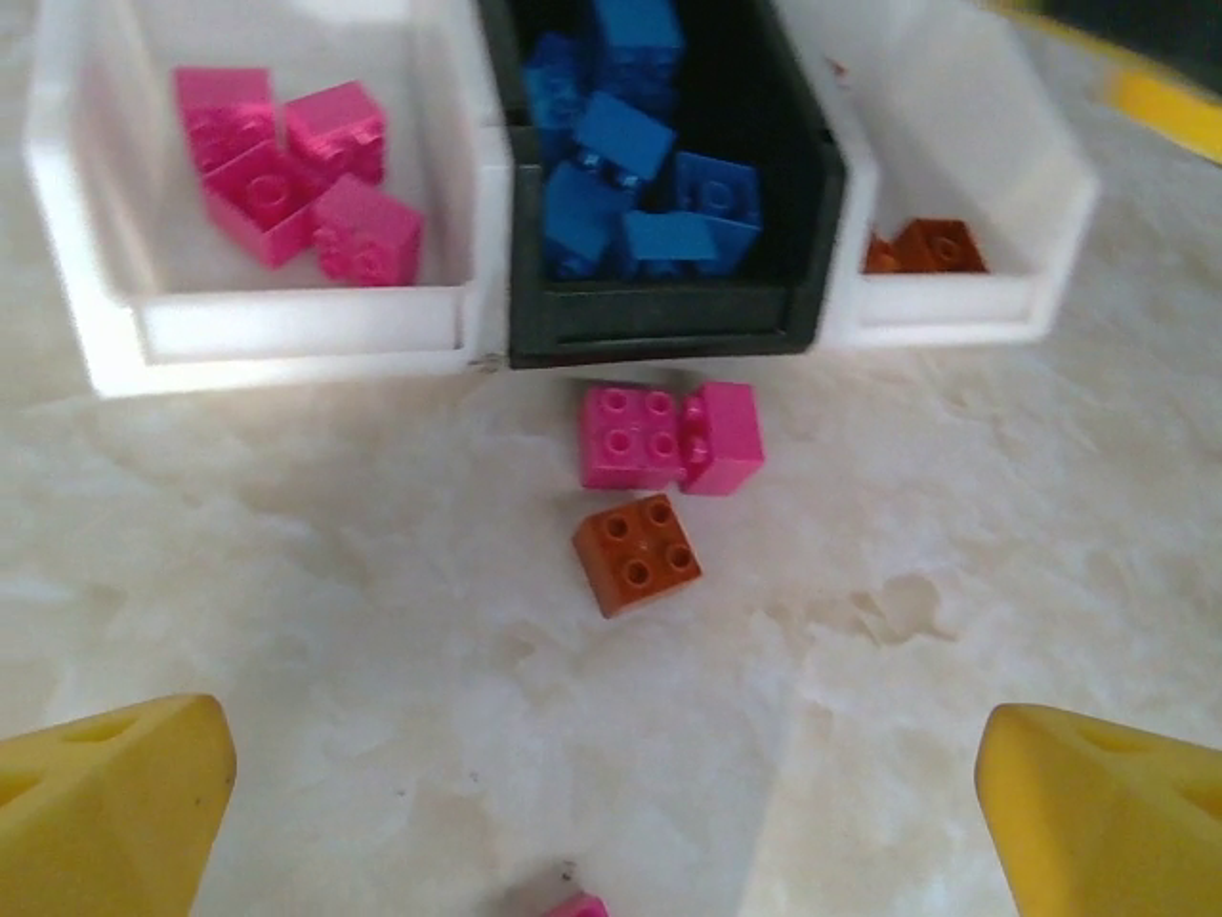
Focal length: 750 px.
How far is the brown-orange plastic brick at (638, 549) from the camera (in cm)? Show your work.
Physical size ≈ 3.5 cm
Edge pixels: (586, 572), (682, 530)
Size in the image = sqrt((682 - 586)^2 + (572 - 530)^2) = 105 px
Distance from the camera = focal length * physical size / size in the image = 750 * 3.5 / 105 = 25.0 cm
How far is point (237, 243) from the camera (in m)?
0.269
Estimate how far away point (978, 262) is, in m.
0.341
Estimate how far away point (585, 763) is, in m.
0.233
